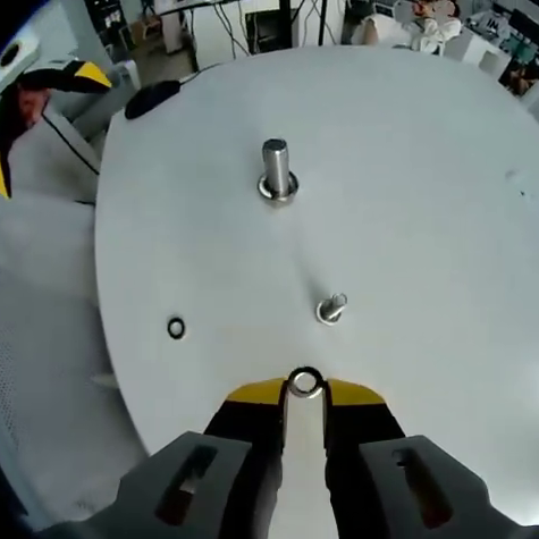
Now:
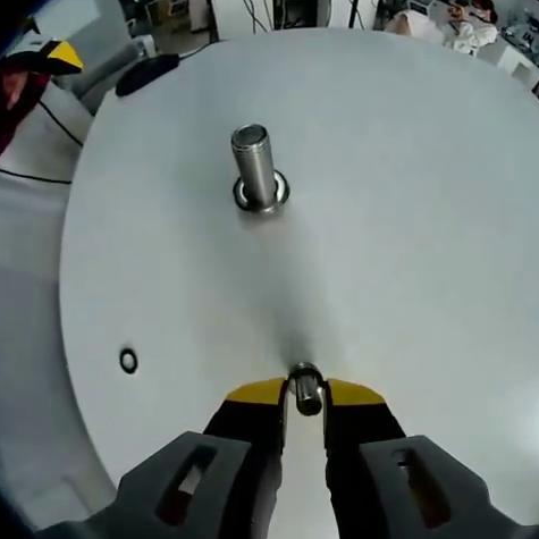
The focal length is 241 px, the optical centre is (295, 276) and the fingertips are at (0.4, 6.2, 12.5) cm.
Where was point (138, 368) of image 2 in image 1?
[185, 334]
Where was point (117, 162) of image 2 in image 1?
[143, 172]
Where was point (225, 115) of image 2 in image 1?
[234, 128]
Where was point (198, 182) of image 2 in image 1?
[222, 182]
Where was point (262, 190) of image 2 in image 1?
[280, 182]
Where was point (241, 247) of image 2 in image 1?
[263, 232]
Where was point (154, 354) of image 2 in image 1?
[202, 322]
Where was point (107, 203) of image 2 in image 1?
[139, 205]
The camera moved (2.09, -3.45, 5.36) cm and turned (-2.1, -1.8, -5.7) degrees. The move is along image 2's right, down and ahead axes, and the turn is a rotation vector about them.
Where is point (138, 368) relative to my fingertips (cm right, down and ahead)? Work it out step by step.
Match in image 1: (185, 334)
Lens distortion: too large to triangulate
Depth ≈ 13.6 cm
Right of the camera ≈ -11.2 cm
Down from the camera ≈ 6.5 cm
Offset = (right, down, depth) - fingertips = (-11.2, 6.5, 13.6) - (0.4, 6.2, 12.5) = (-11.6, 0.3, 1.1) cm
Is that point where the fingertips would close? no
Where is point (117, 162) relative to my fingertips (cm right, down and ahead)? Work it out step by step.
Match in image 1: (143, 172)
Lens distortion: too large to triangulate
Depth ≈ 18.0 cm
Right of the camera ≈ -18.6 cm
Down from the camera ≈ -11.9 cm
Offset = (right, down, depth) - fingertips = (-18.6, -11.9, 18.0) - (0.4, 6.2, 12.5) = (-19.0, -18.1, 5.5) cm
Is that point where the fingertips would close? no
